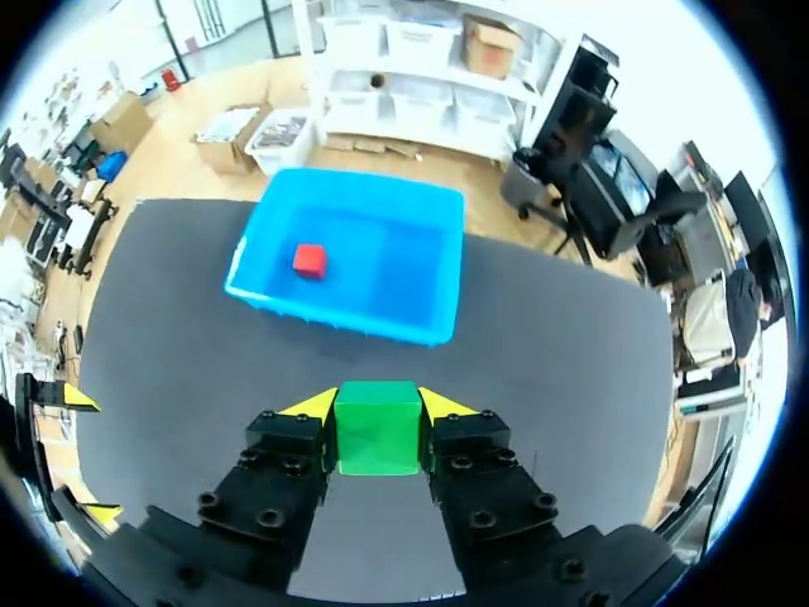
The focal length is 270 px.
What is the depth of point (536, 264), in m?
0.328
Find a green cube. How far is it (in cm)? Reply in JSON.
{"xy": [377, 414], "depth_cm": 9.4}
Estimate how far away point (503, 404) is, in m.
0.266
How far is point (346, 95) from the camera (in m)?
1.024
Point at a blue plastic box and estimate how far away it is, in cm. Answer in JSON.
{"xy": [388, 233], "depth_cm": 33.1}
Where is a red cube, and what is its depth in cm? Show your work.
Position in the image: (310, 256)
Endpoints: (309, 244), (309, 277)
Apparent size = 277 - 244 = 33 px
Actual size ≈ 3.7 cm
Distance from the camera = focal length * actual size / apparent size = 270 * 3.7 / 33 = 30.3 cm
